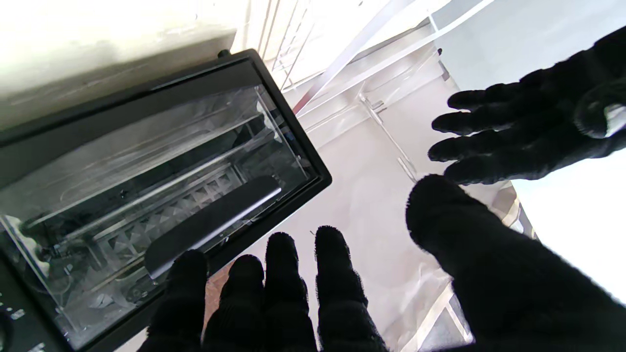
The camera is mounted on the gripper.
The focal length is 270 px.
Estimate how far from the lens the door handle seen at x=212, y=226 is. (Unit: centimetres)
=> The door handle seen at x=212, y=226 sits about 23.2 cm away.
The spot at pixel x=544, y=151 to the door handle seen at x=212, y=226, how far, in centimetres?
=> About 24.8 cm.
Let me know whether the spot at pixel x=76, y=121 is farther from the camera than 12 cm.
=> yes
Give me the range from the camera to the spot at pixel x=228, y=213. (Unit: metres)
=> Approximately 0.240 m.
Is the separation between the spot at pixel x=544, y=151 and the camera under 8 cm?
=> no
